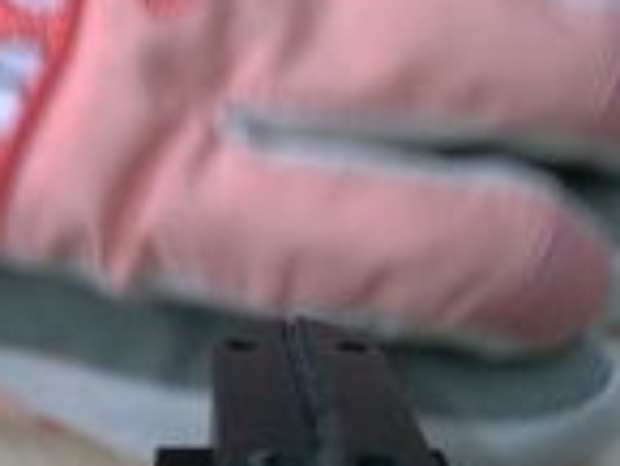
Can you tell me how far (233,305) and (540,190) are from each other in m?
0.044

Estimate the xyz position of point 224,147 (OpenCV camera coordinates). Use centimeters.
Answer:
(-1.1, -1.1, 12.2)

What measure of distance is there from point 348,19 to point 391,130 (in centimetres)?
1.5

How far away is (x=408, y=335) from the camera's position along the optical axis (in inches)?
4.62

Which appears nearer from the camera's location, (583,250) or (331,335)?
(331,335)

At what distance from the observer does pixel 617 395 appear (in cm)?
12.1

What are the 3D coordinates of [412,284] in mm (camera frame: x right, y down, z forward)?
(13, 7, 122)

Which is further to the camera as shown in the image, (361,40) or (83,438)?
(83,438)

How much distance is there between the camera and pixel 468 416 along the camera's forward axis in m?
0.117

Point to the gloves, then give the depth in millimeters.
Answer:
(147, 91), 118 millimeters

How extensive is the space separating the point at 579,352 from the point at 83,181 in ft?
0.225

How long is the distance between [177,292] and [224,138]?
21mm

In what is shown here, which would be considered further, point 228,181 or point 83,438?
point 83,438

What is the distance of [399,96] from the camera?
125 mm

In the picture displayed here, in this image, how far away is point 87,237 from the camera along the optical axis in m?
0.120

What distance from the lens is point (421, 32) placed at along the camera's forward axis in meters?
0.124

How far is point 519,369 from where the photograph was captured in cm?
12.4

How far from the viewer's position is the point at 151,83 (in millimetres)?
118
